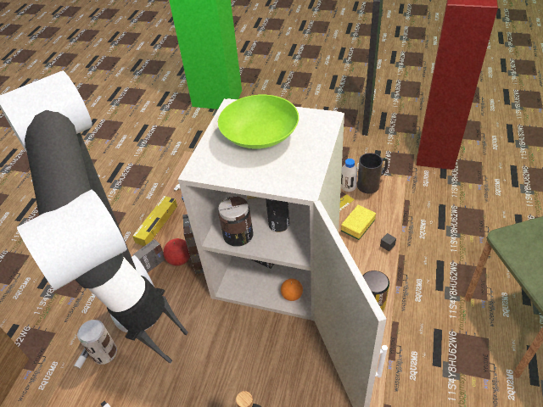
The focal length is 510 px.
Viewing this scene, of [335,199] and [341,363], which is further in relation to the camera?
[335,199]

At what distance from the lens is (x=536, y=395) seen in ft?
6.644

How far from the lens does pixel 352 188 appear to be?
1687 millimetres

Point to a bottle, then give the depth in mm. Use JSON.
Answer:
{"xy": [349, 175], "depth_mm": 1642}

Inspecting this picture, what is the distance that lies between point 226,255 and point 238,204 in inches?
12.42

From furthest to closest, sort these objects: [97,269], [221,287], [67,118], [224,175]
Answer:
[221,287] → [224,175] → [67,118] → [97,269]

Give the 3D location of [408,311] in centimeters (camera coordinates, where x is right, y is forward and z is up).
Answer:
(62.4, 231.7, -49.3)

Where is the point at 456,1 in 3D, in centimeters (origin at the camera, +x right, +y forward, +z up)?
(82.2, 226.6, 90.1)

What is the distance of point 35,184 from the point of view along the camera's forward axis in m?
0.774

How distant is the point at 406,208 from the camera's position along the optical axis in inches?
108.04

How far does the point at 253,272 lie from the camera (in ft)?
4.845

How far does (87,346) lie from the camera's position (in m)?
1.251

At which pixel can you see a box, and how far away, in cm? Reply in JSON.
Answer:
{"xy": [155, 220], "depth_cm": 161.1}

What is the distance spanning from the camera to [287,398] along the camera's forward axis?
48.64 inches

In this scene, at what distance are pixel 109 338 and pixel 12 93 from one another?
2.317 ft

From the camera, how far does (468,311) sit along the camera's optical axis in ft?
7.538

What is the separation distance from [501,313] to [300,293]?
1.335m

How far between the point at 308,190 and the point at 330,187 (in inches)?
6.09

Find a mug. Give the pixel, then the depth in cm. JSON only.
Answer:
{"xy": [370, 175], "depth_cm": 162.2}
